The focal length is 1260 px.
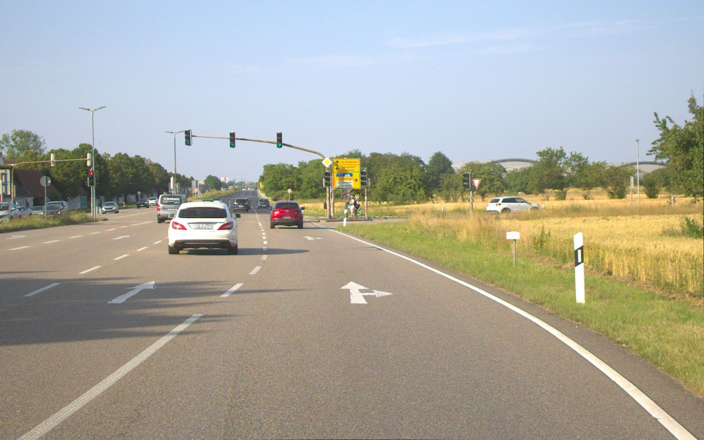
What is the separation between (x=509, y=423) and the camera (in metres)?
8.63

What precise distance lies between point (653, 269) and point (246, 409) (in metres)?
15.1

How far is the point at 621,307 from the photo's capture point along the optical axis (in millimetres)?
17467

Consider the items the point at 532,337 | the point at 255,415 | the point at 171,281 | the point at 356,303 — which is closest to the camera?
the point at 255,415

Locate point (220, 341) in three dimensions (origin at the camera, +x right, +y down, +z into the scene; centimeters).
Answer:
(-137, 133, 1331)

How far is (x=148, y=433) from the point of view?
26.8 feet

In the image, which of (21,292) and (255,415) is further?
(21,292)

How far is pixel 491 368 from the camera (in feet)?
37.2

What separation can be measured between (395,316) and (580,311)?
2.39 m

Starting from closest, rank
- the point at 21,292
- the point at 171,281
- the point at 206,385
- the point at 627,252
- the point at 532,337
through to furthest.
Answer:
the point at 206,385 < the point at 532,337 < the point at 21,292 < the point at 171,281 < the point at 627,252

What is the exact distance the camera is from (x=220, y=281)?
2296 cm

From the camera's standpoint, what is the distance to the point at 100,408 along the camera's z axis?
30.1 ft

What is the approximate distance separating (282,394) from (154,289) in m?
11.2

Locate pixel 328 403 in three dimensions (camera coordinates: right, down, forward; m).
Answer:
(-0.16, 1.41, 9.52)

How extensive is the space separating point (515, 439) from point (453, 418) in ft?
2.70

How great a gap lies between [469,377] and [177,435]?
3.48 m

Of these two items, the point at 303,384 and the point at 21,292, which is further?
the point at 21,292

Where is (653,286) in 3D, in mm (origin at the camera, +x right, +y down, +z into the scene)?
(5400, 1262, 22331)

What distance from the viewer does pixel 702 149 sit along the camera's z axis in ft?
112

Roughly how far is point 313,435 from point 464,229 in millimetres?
36488

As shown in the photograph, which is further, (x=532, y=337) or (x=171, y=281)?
(x=171, y=281)

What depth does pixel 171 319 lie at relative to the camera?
617 inches

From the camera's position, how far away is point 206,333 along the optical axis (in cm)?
1421
